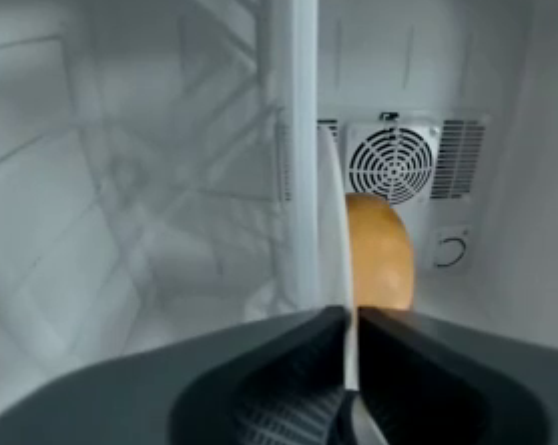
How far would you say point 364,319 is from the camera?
104 mm

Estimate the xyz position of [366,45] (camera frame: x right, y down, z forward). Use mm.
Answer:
(62, -135, 197)

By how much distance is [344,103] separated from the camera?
0.23m

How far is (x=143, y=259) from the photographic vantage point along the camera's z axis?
1.031 feet

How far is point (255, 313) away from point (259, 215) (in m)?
0.12

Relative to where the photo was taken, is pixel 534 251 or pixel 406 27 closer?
pixel 406 27

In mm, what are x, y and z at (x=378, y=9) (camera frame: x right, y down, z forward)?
(68, -158, 180)

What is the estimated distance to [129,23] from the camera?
0.20 metres

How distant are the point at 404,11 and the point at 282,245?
24.2cm

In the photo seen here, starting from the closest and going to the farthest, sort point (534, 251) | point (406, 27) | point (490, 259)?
1. point (406, 27)
2. point (534, 251)
3. point (490, 259)

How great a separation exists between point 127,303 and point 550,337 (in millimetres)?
390

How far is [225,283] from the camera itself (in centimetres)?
34.9

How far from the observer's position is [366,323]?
0.10m

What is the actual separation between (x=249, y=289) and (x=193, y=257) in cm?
7.2

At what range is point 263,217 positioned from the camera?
0.966 ft

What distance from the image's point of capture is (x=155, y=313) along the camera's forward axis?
0.34 m

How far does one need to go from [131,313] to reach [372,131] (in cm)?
28.1

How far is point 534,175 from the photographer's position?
8.23 inches

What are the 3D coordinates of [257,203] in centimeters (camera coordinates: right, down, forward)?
(-2.0, -1.7, 28.6)

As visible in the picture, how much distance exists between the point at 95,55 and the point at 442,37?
0.28 metres

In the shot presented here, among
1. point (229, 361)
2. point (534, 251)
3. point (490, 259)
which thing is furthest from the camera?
point (490, 259)

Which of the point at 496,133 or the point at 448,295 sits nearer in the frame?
the point at 496,133
